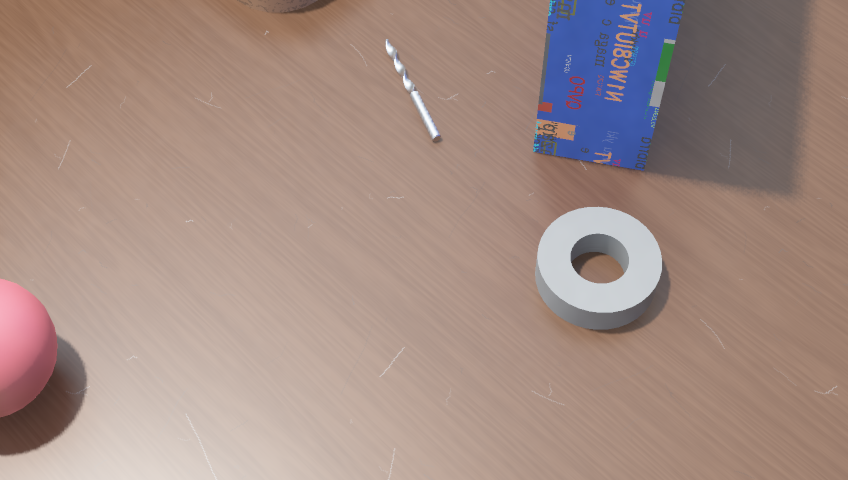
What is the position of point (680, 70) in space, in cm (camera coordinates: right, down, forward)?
(15.9, -10.5, 78.1)

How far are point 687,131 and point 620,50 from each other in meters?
0.117

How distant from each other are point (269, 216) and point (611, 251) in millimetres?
196

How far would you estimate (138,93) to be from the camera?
77.4 centimetres

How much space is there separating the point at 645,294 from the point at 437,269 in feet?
0.381

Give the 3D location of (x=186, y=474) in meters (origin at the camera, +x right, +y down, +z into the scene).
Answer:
(-0.121, 0.119, 0.641)

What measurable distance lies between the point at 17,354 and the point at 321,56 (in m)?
0.279

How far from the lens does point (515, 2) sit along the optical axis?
81.2cm

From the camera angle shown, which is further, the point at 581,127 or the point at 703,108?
the point at 703,108

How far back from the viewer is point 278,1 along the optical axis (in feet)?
2.625

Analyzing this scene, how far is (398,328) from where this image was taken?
0.685 m

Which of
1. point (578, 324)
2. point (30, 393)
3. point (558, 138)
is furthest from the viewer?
point (558, 138)

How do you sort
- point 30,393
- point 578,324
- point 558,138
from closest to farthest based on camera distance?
point 30,393
point 578,324
point 558,138

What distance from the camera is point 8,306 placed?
61.8 centimetres

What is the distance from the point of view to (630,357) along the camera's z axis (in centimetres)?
67.4

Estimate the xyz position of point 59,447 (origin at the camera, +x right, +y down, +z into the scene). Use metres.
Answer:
(-0.188, 0.107, 0.649)

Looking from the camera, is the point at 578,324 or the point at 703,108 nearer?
the point at 578,324

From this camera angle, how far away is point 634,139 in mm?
717

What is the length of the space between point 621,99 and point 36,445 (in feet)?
1.184

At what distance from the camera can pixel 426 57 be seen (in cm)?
78.7

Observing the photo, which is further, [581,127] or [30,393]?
[581,127]

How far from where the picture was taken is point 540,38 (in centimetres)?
79.5

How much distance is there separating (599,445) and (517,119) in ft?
0.703
